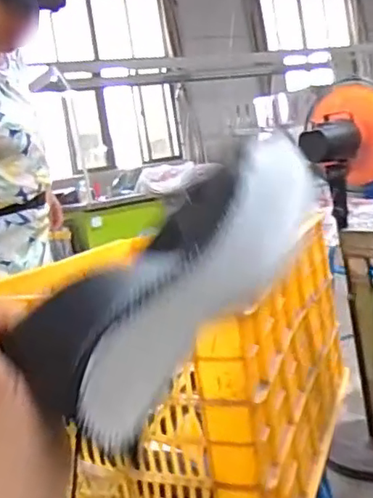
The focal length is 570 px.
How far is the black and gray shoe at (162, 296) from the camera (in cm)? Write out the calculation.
Opposite edges: (40, 401), (315, 180)
Actual span across the line of sight ~ 23.1 cm
Apparent span = sqrt((315 - 40)**2 + (401 - 180)**2) = 353 px
Depth = focal length * actual span / apparent span = 570 * 23.1 / 353 = 37.3 cm
